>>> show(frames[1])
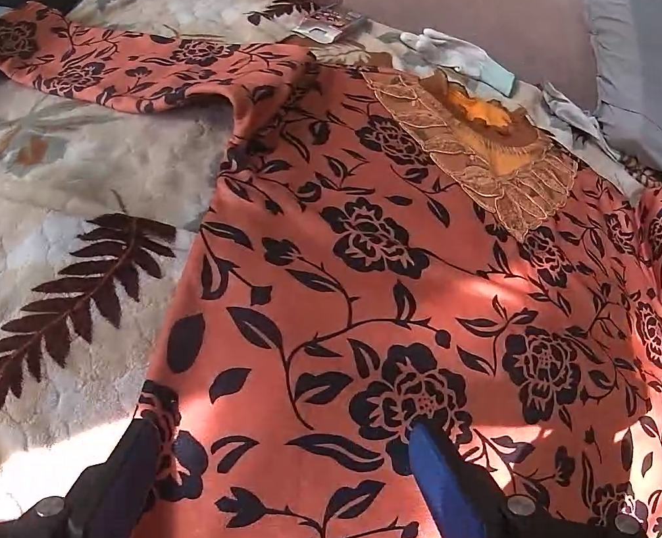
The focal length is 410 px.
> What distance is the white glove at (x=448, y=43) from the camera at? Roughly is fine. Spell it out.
Five hundred six millimetres
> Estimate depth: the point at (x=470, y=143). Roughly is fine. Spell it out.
Three hundred eighty-nine millimetres
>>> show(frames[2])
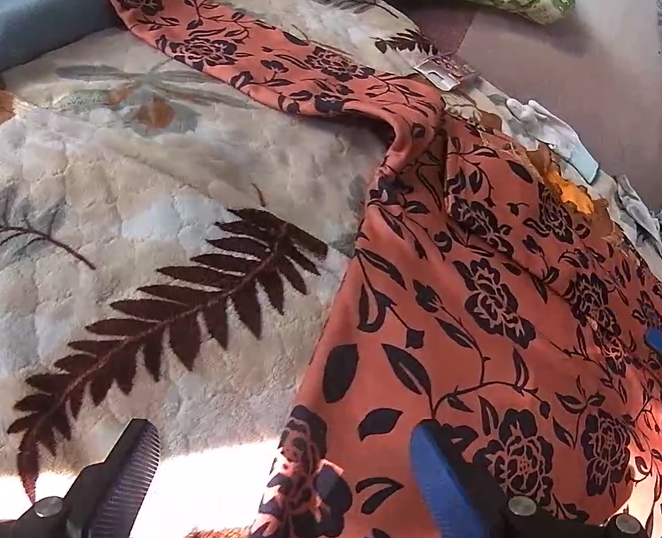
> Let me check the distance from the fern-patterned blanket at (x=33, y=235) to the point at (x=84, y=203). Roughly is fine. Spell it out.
Thirty-five millimetres
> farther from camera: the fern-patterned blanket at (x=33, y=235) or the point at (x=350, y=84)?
The point at (x=350, y=84)
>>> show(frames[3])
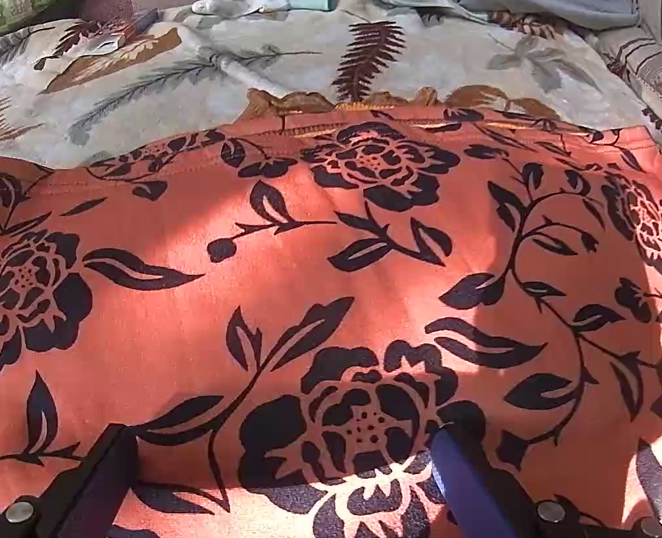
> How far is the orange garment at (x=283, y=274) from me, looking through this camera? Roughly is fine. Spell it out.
One hundred forty-three millimetres
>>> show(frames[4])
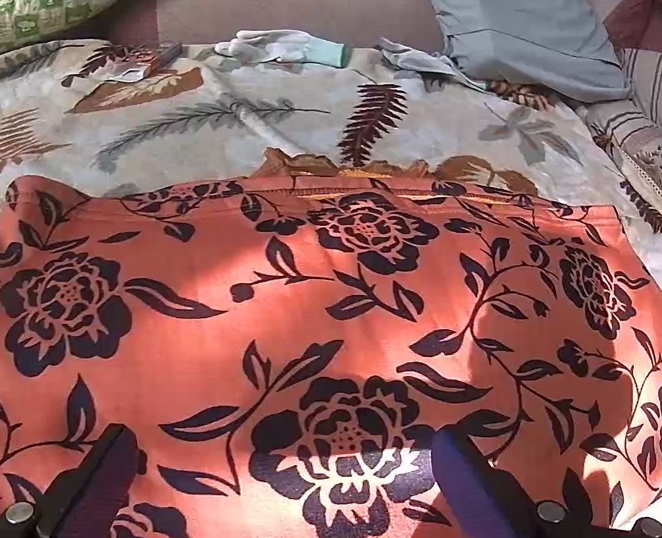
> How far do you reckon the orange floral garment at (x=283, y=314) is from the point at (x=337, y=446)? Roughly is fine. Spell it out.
Sixty-six millimetres
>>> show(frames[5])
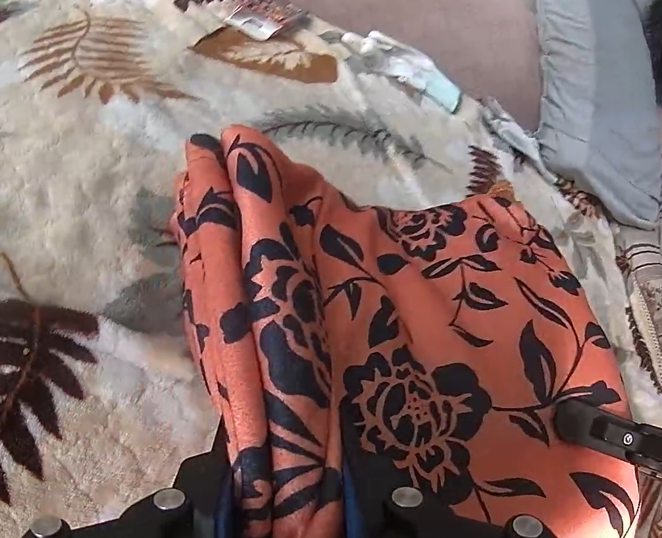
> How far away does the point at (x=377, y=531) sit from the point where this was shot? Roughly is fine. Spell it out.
Seventy-four millimetres
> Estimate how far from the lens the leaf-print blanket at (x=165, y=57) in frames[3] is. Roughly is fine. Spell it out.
Three hundred forty-two millimetres
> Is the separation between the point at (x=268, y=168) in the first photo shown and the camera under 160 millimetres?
Nope
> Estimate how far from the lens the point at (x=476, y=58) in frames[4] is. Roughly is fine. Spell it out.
Four hundred eighty-one millimetres
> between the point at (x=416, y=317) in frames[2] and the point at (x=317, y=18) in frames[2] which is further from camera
The point at (x=317, y=18) in frames[2]
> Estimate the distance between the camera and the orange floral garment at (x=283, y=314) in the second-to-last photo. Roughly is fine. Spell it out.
One hundred eighty-three millimetres
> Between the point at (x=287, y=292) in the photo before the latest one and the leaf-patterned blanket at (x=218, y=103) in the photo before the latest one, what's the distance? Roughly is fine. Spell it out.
Two hundred eighty-six millimetres
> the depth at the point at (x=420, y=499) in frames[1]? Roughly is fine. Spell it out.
One hundred eighty-four millimetres
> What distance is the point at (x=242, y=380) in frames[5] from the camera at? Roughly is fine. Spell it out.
One hundred four millimetres
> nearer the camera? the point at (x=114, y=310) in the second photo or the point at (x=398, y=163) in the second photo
The point at (x=114, y=310) in the second photo
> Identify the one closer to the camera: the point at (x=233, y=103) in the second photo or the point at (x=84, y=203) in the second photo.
The point at (x=84, y=203) in the second photo
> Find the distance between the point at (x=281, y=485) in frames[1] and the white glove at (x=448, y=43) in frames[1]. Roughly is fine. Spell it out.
Five hundred eighty-two millimetres
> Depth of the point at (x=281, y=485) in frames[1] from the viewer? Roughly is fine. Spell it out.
One hundred seventy-one millimetres
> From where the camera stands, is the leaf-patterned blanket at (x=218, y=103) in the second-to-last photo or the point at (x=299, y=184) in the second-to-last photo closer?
The point at (x=299, y=184) in the second-to-last photo
